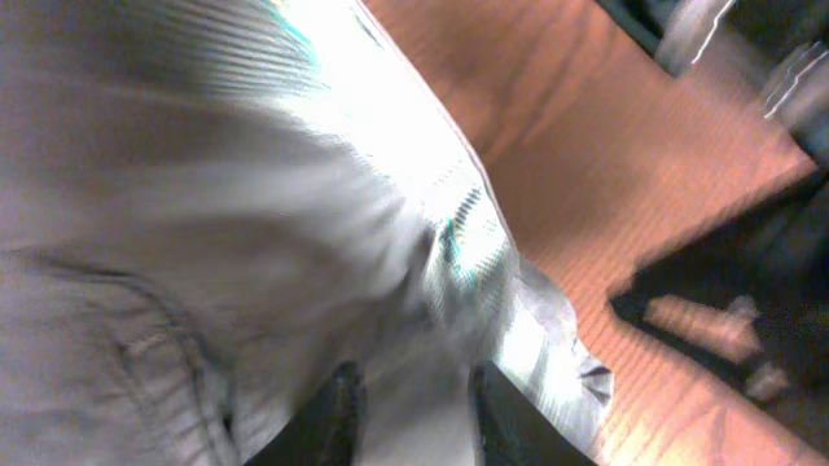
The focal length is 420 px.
Q1. Where does the grey cloth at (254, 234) sit, left or right, with respect to the gripper?
A1. Left

Q2. Question for the scene: gripper goes 5 cm ahead in its facing direction — is the grey cloth still beyond it? Yes or no?
A2. Yes

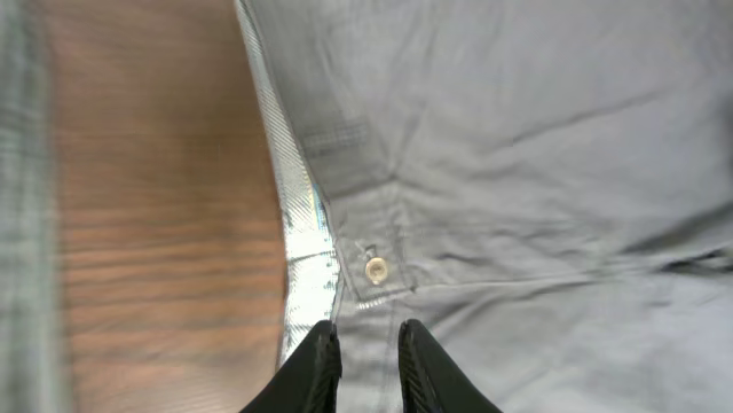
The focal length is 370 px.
Q3. Where does the grey cloth at (510, 125) sit, left or right, with respect to the gripper?
A3. Right

Q4. Question for the scene: gripper goes 10 cm ahead in its facing direction — is the grey cloth at (510, 125) still beyond it? Yes or no?
A4. Yes

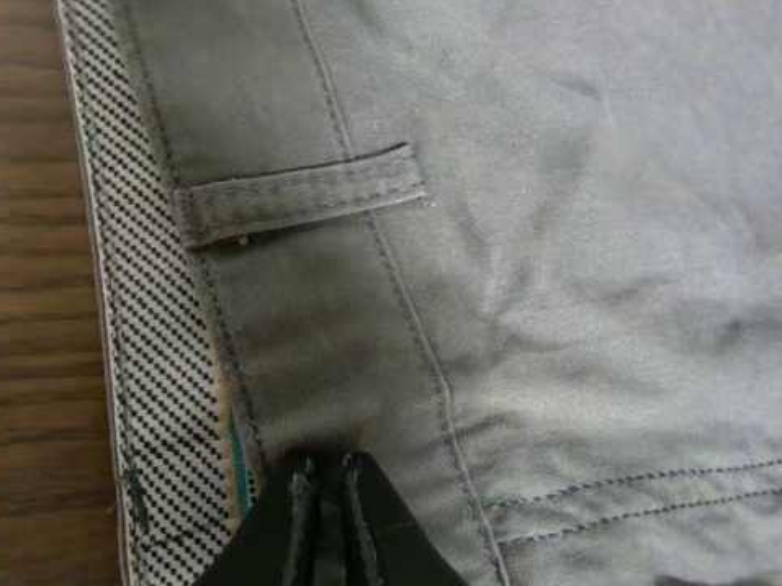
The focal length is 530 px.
Q5. Where does the grey cloth at (555, 331) sit, left or right, with respect to the gripper?
A5. Right

Q6. Question for the scene: gripper goes 1 cm ahead in its facing direction — is the grey cloth at (555, 331) still beyond it? Yes or no?
A6. Yes

